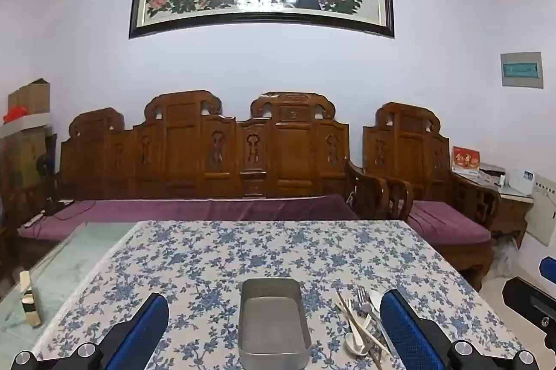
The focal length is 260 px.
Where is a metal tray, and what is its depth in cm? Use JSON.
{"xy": [273, 342], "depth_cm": 45.7}
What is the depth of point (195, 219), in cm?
125.8
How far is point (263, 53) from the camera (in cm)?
140.6
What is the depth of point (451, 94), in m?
1.46
